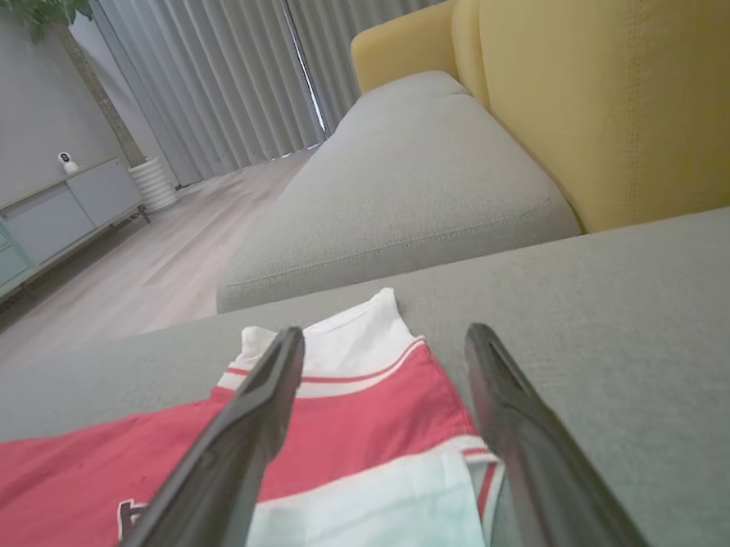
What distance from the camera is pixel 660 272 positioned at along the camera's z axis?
0.265 m

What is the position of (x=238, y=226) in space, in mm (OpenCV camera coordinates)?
(-671, -247, 2206)

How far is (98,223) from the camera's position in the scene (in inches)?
103.92

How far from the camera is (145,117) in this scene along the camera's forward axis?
3.780 meters

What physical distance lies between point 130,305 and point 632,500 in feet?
6.135

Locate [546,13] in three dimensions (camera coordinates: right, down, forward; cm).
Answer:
(24.8, -35.6, 56.4)

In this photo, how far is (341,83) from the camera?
3.460 metres

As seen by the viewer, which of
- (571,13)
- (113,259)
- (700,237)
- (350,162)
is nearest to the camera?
(700,237)

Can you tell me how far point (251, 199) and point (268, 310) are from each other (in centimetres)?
239.8

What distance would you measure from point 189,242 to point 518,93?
188.0cm

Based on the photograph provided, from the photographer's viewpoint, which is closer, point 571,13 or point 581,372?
point 581,372

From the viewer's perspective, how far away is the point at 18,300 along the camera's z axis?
2373 millimetres

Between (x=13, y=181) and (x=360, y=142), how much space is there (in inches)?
100.21

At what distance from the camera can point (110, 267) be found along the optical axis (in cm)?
235.5

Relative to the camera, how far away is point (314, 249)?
1.971 feet

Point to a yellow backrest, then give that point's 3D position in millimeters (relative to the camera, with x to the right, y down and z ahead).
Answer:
(674, 84), at (292, -179, 377)

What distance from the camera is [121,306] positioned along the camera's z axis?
5.589 feet

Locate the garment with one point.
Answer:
(362,420)

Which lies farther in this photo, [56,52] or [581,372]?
[56,52]
